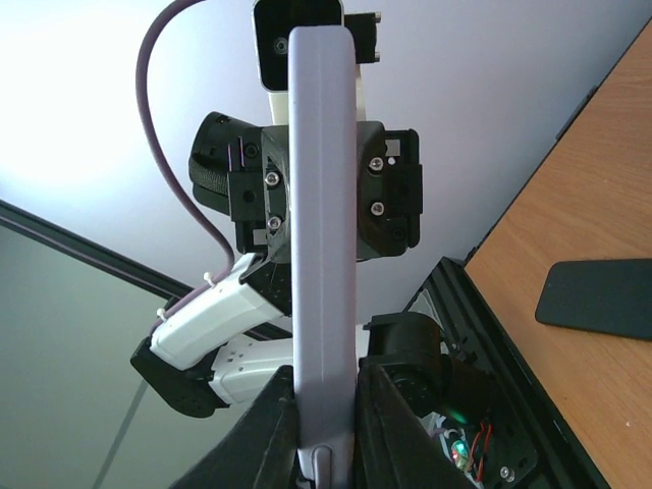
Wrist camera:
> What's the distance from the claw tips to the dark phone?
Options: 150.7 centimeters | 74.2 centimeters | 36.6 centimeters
36.6 centimeters
